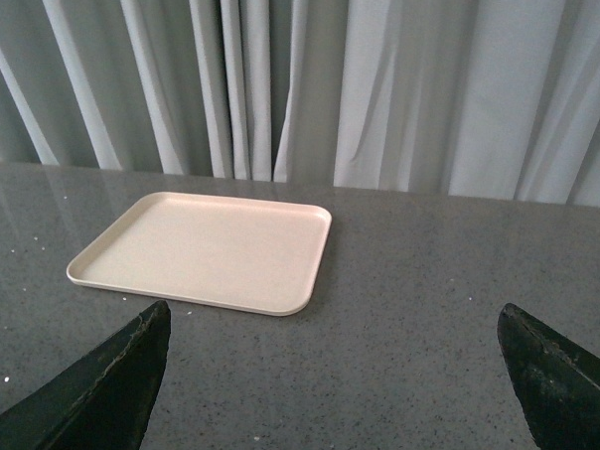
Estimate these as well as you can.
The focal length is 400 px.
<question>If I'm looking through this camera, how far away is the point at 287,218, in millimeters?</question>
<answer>599 mm.</answer>
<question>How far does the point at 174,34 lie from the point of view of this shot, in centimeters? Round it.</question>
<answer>62 cm.</answer>
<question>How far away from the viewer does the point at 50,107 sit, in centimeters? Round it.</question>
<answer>74 cm.</answer>
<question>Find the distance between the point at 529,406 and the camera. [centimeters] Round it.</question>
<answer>9 cm.</answer>
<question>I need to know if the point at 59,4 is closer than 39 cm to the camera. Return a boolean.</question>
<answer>False</answer>
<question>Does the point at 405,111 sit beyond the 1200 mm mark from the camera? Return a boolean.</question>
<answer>False</answer>
